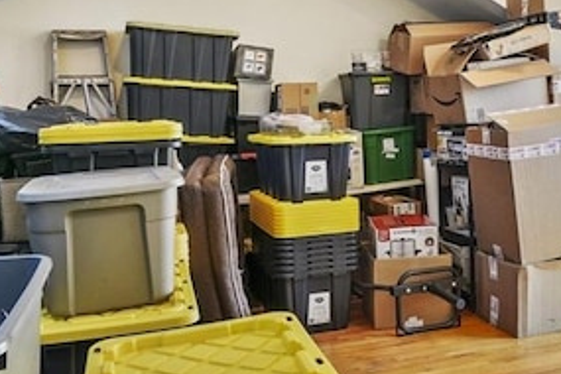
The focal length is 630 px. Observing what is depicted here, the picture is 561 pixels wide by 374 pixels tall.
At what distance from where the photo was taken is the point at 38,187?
1.59 metres

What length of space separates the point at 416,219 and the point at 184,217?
4.16 ft

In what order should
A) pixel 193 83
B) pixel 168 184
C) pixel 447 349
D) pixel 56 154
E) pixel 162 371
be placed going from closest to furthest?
pixel 162 371 < pixel 168 184 < pixel 56 154 < pixel 447 349 < pixel 193 83

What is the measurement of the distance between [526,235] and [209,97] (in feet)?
6.58

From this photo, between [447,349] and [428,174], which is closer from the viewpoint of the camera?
[447,349]

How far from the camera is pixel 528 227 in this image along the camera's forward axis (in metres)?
3.04

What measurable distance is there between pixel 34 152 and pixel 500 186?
214 centimetres

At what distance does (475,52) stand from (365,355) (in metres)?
1.84

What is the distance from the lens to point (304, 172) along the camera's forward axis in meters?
3.24

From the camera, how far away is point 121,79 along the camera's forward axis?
4.05 metres

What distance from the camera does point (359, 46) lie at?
171 inches

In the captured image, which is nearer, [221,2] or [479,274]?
[479,274]

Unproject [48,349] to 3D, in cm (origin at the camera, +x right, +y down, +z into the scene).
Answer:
(-51, 35, 154)

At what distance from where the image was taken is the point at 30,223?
5.05ft

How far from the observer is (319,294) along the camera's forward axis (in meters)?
3.35

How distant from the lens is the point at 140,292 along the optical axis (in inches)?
63.3

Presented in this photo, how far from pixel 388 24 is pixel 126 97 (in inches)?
74.0

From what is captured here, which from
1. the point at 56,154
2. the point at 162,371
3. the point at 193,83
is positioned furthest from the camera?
the point at 193,83

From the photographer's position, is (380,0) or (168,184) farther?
(380,0)

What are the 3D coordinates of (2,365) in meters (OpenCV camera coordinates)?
(-0.29, 0.19, 0.74)

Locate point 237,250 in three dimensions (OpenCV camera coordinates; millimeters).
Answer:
(-201, 311, 3261)

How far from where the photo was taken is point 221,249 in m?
3.07

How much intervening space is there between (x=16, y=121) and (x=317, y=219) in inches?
59.0
